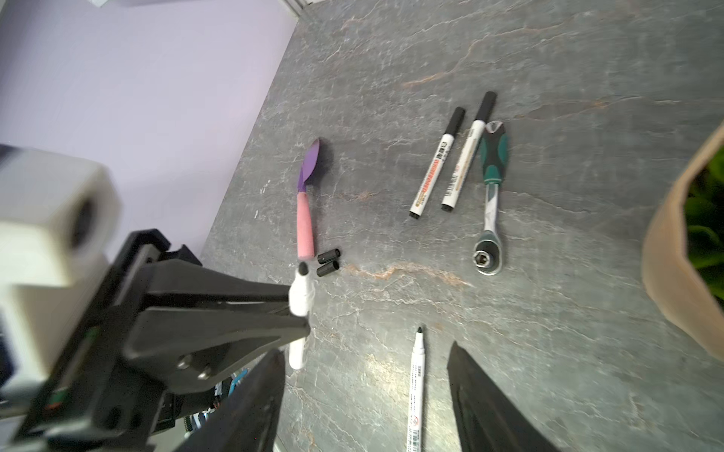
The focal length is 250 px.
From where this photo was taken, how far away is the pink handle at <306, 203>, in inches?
Approx. 16.1in
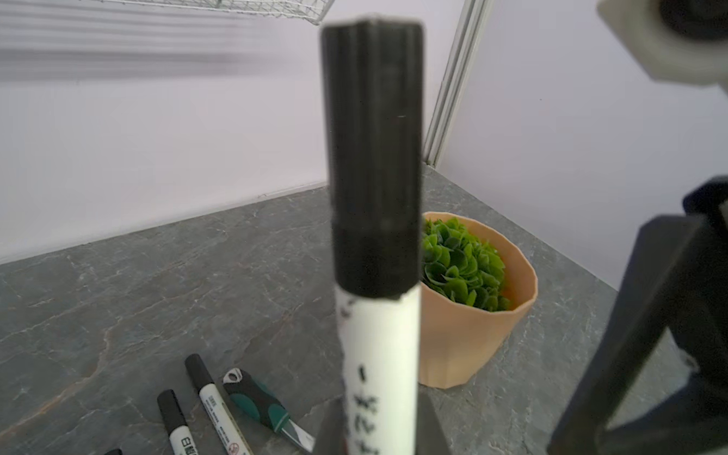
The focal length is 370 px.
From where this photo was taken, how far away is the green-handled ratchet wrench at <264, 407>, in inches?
Approx. 12.3in
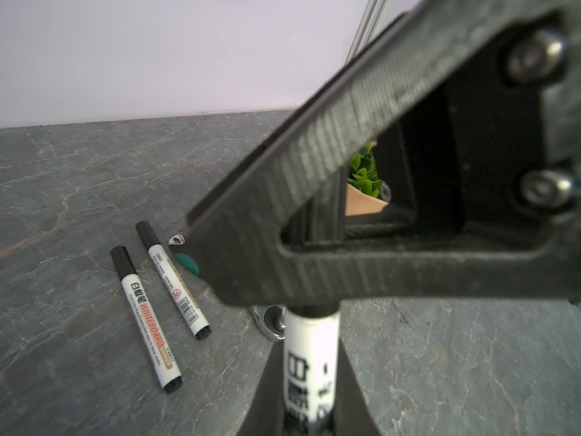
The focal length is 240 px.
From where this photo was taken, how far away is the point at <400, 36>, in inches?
Approx. 1.5in
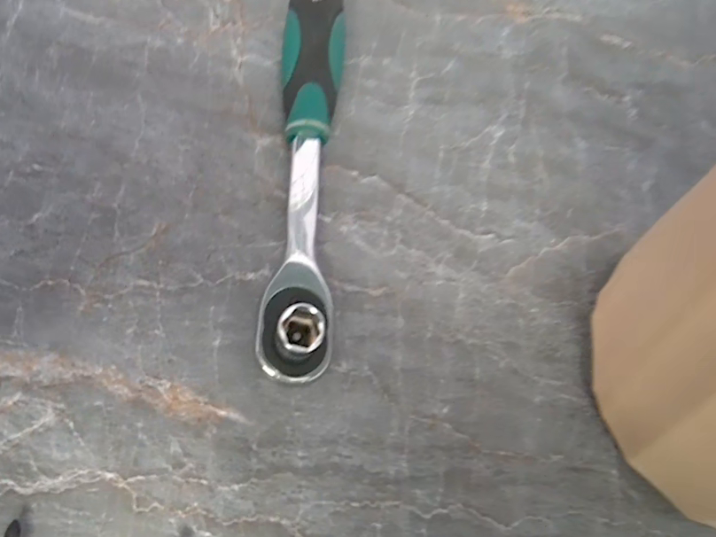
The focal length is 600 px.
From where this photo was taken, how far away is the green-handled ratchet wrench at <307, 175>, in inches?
Approx. 9.0in
